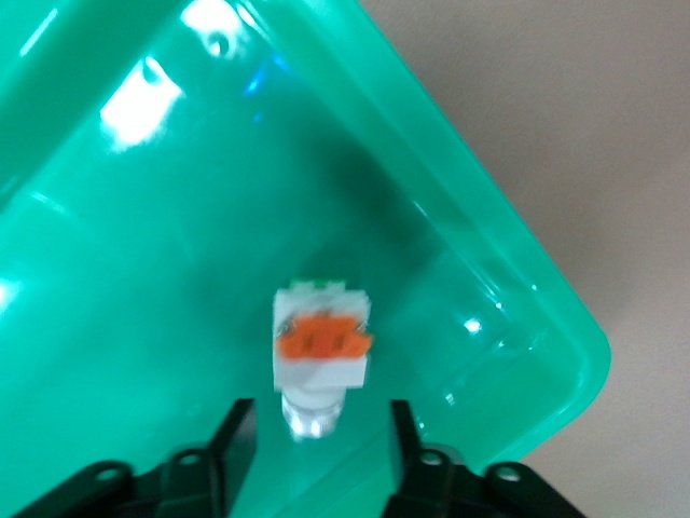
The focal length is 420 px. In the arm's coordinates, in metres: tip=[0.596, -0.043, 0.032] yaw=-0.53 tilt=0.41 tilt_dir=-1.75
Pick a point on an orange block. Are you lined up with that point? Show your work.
Orange block: at (321, 351)
Where the gripper would land: (319, 400)
Offset right in the picture ≈ 0.002 m
Offset up in the picture ≈ 0.026 m
Picture right, in the arm's axes = (cos(yaw), sin(yaw)) = (cos(-0.53), sin(-0.53)) = (0.863, -0.506)
Picture up, in the arm's axes = (-sin(yaw), cos(yaw)) = (0.506, 0.863)
Move = offset right × picture right + offset up × picture up = 0.002 × (0.863, -0.506) + 0.026 × (0.506, 0.863) = (0.015, 0.021) m
Goal = tip + move = (0.596, -0.043) + (0.015, 0.021) = (0.611, -0.022) m
Length of the move = √(0.015² + 0.021²) = 0.026 m
Lined up (within 0.02 m)? 0.026 ≥ 0.02, so no
